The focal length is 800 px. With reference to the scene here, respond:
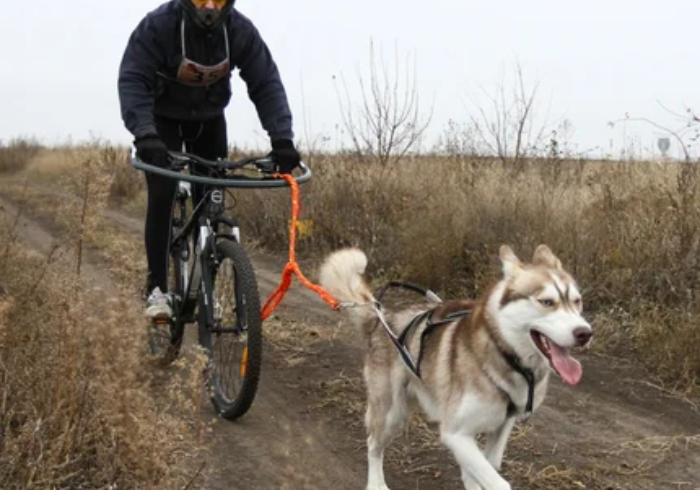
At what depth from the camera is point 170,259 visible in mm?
5107

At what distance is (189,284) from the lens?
480cm

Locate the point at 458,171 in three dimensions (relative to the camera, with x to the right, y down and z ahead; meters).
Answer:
(1.38, -0.93, 10.17)

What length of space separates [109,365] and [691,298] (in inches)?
182

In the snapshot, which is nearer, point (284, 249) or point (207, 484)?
point (207, 484)

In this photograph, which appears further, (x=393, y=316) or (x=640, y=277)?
(x=640, y=277)

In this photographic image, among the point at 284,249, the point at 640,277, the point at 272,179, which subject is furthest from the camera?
the point at 284,249

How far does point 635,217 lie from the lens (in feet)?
23.2

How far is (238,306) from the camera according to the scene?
4420mm

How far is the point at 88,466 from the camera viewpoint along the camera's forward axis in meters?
3.24

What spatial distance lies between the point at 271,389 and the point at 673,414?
2.51 meters

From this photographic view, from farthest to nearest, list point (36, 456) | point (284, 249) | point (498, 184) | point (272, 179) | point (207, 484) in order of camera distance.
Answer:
point (284, 249), point (498, 184), point (272, 179), point (207, 484), point (36, 456)

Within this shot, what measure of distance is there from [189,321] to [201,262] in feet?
1.73

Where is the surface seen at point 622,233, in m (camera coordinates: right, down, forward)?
(2.36, -0.10, 6.83)

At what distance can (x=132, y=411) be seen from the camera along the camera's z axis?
265 centimetres

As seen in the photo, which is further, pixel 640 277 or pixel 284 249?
pixel 284 249

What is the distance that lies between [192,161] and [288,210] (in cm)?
618

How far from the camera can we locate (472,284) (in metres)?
7.56

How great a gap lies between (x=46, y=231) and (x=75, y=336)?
30.1 feet

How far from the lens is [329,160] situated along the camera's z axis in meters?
11.4

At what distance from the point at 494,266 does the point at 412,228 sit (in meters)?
1.26

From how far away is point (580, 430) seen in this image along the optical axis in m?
4.57

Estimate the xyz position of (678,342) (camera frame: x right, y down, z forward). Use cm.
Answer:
(225, 67, 540)
